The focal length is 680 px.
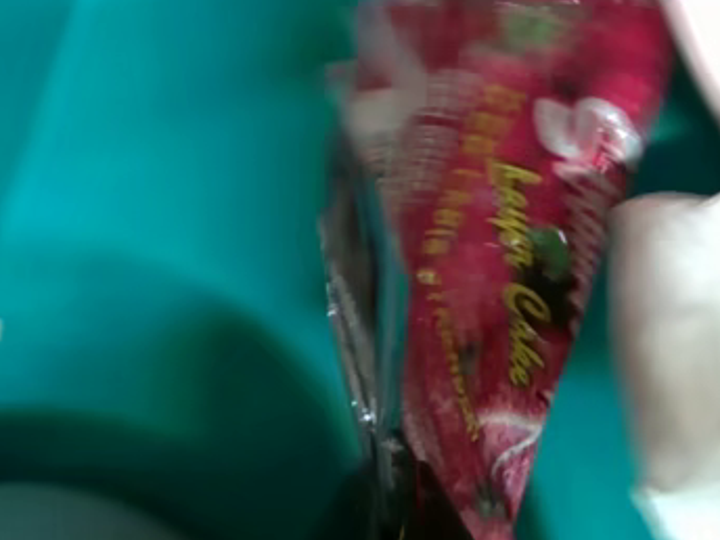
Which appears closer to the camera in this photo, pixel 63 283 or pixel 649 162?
pixel 649 162

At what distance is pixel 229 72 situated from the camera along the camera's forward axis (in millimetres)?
113

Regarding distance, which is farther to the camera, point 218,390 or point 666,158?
point 218,390

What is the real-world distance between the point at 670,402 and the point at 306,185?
0.065 metres

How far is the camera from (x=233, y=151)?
11.6 cm

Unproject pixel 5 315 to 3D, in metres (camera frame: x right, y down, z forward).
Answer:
(-0.066, 0.008, 0.130)

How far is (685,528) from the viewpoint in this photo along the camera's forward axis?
0.308 ft

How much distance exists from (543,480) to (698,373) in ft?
0.158

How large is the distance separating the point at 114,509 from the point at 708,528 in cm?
10.6

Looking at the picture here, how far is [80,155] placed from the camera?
12.0cm

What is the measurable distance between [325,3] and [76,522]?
0.337 feet

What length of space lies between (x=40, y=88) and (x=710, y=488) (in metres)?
0.121

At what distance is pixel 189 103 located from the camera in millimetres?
115

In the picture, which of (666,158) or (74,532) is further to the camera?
(74,532)

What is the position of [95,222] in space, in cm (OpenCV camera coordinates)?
(-4.7, -0.8, 12.3)

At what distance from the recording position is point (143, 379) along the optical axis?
0.129 metres

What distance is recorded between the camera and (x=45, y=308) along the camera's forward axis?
5.04 inches

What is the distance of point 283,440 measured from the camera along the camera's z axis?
0.128 metres

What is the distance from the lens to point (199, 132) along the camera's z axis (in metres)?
0.116

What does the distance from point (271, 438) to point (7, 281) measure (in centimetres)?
5.6

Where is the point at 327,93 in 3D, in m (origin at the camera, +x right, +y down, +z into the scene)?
(-0.005, -0.029, 0.111)
